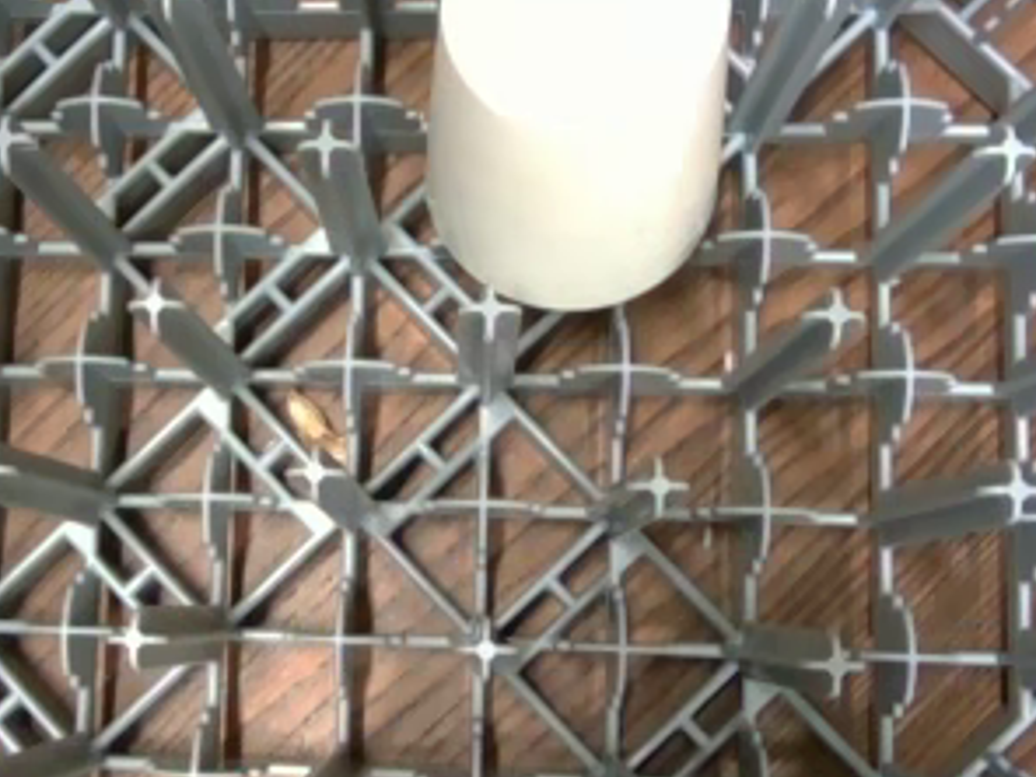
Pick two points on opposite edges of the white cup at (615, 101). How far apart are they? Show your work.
Real size ≈ 6.3 cm
Edge pixels: (433, 94), (727, 106)
Apparent size = sqrt((727 - 433)^2 + (106 - 94)^2) = 294 px
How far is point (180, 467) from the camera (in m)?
0.331
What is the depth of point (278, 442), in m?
0.330
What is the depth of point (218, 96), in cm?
30.7
